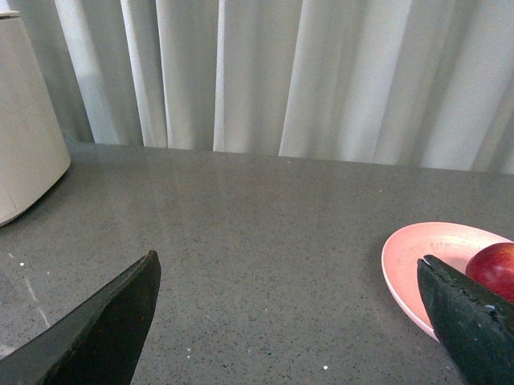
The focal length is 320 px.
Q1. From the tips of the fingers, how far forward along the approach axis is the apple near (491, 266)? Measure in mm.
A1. Something like 188 millimetres.

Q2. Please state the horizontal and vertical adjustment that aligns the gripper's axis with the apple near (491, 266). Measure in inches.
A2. Go 9.9 inches to the right and 6.8 inches down.

